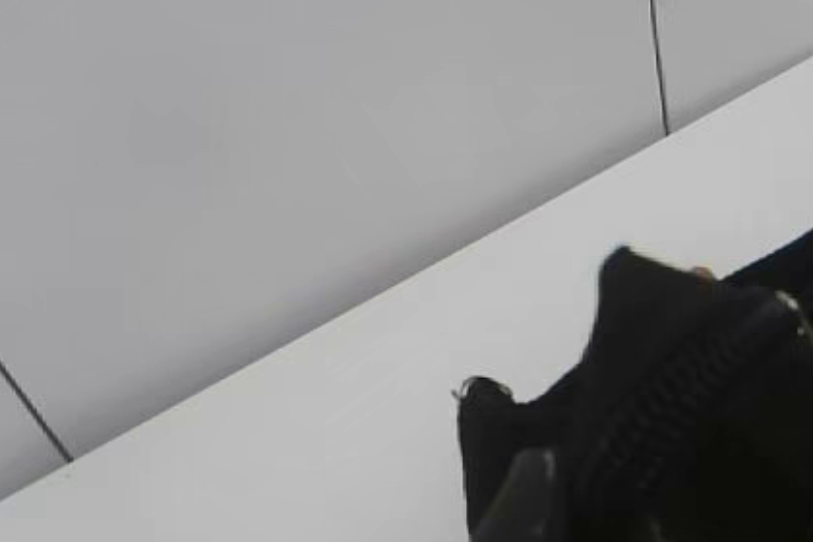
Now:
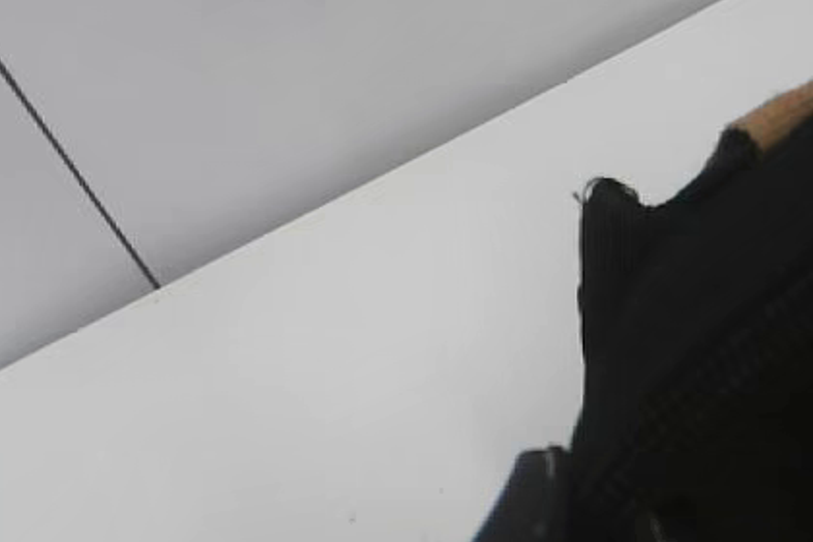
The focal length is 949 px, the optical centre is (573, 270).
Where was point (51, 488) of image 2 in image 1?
out of view
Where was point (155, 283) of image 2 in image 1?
[68, 457]
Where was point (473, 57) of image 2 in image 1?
[391, 218]
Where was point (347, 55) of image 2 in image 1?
[265, 223]
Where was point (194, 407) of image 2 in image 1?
out of view
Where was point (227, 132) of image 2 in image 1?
[143, 304]
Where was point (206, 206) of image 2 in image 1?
[120, 377]
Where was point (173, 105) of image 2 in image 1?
[87, 281]
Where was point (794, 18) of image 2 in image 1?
[697, 172]
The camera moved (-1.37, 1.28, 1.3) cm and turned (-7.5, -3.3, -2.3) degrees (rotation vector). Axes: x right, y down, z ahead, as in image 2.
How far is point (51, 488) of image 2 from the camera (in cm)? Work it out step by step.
Match in image 1: out of view, so can't triangulate
Depth by eye ~ 37.5 cm
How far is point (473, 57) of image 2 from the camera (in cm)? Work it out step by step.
Match in image 1: (391, 218)
Lens distortion: small
Without the rotation = (391, 218) rotated by (7.5, 3.3, 2.3) degrees = (449, 87)
Parallax in y = 87 - 57 = 30 px
Pixels from centre = 87 - 270 = -183 px
Depth = (focal length * move down - pixels from centre * move ahead) / parallax = (949 * 1.28 - (-183) * 1.3) / 30 = (1214.72 - (-237.9)) / 30 = 1452.62 / 30 = 48.4 cm
